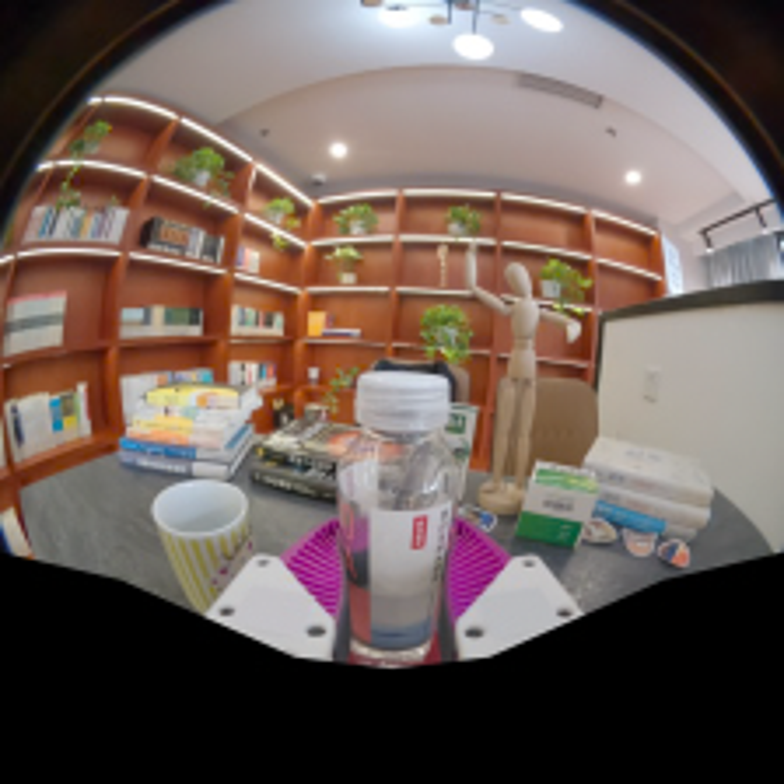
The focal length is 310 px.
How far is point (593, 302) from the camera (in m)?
1.92
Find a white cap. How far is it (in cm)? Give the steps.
Location: (393, 400)
Edges: (358, 402), (449, 402)
Size in the image = 449 - 358 = 91 px
Real size ≈ 3.1 cm
Distance from the camera = focal length × real size / size in the image = 310 × 3.1 / 91 = 10.6 cm
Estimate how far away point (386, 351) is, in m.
2.50
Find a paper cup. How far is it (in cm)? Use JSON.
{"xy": [201, 523], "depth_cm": 20.1}
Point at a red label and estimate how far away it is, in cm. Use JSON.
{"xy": [421, 523], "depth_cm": 9.7}
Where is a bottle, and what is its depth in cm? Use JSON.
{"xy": [397, 484], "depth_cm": 9.7}
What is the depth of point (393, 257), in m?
2.27
